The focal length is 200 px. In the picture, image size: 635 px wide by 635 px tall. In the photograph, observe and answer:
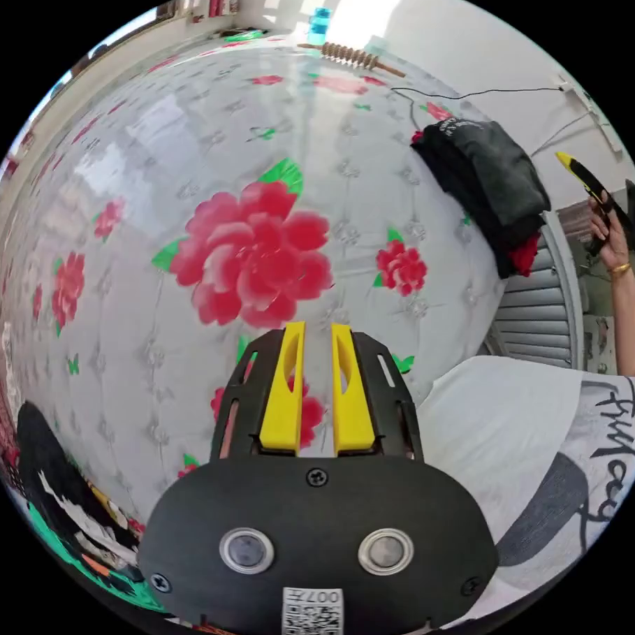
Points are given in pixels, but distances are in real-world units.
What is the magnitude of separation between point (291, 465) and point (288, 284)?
196mm

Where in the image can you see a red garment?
(523,255)

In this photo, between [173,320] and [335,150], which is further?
[335,150]

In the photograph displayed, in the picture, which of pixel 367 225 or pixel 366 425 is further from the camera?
pixel 367 225

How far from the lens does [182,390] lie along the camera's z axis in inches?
7.66

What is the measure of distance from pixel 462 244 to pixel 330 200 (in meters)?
0.242

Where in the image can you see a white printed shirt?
(529, 431)

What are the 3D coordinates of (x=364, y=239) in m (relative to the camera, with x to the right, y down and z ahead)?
(0.061, -0.102, 0.243)

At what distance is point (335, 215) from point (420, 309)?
0.171 meters

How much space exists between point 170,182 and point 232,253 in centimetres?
17.6

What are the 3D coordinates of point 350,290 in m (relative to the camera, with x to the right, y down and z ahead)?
(0.040, -0.032, 0.234)

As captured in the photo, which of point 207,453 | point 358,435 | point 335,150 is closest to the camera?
point 358,435

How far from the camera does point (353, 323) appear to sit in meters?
0.232

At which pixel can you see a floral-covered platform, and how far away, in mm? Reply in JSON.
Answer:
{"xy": [193, 193], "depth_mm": 212}

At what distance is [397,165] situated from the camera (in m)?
0.268

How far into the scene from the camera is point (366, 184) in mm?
252

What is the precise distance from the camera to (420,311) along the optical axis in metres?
0.248

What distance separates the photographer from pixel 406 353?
24.0 cm

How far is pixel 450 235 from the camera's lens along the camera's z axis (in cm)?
27.1

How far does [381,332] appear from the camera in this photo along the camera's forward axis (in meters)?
0.236
